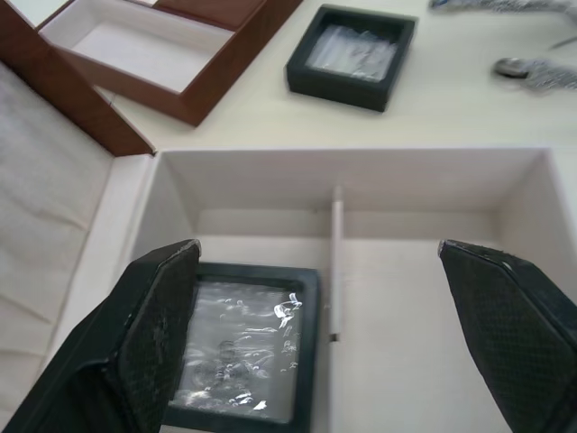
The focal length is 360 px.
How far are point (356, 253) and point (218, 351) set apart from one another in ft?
0.255

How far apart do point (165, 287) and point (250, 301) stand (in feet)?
0.298

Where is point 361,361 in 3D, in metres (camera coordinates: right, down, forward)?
(0.031, 0.062, 0.151)

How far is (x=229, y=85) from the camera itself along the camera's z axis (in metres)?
0.249

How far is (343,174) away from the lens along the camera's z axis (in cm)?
15.9

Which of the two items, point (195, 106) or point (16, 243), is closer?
point (16, 243)

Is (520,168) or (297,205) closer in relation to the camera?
(520,168)

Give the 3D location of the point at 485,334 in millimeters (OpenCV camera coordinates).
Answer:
(43, 26, 78)

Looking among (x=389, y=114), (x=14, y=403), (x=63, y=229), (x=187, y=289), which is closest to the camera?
(x=187, y=289)

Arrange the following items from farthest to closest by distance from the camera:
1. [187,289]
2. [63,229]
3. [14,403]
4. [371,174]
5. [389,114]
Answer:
[389,114]
[371,174]
[63,229]
[14,403]
[187,289]

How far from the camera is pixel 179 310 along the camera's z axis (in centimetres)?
8.2

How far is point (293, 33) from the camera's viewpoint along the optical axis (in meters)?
0.270

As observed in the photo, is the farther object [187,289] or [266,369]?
[266,369]

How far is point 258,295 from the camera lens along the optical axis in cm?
16.2

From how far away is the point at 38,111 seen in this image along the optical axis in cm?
12.8

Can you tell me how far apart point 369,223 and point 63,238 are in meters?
0.134

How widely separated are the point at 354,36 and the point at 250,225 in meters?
0.162

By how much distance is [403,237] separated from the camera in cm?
17.5

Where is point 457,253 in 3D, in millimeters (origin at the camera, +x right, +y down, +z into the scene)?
(43, 10, 91)

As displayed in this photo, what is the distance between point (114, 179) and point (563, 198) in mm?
181

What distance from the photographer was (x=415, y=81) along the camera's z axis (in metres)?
0.234

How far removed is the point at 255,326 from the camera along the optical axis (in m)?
0.156

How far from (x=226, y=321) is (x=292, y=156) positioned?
0.079 meters
